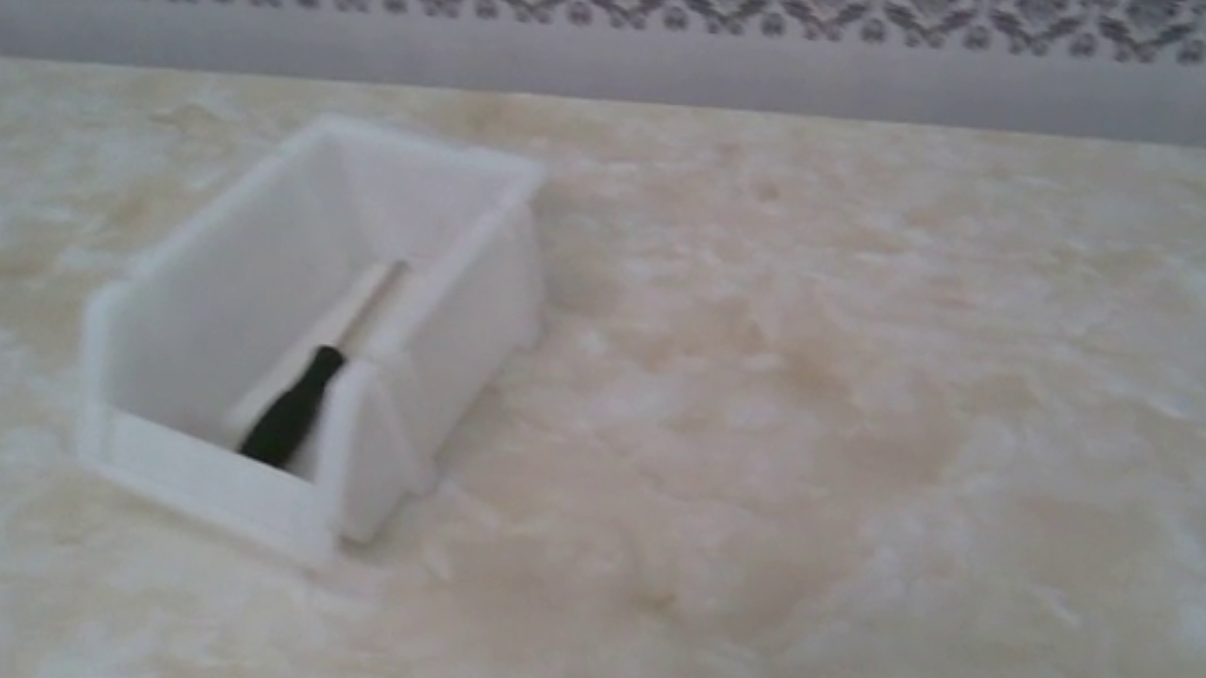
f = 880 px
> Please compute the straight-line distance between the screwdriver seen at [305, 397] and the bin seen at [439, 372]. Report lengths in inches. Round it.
approx. 3 in
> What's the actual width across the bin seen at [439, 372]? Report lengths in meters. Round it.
approx. 0.13 m
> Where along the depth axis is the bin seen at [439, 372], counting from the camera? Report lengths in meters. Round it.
approx. 0.34 m
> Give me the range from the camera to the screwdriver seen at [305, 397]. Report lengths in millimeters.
approx. 373 mm
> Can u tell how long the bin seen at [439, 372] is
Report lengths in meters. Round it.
approx. 0.19 m
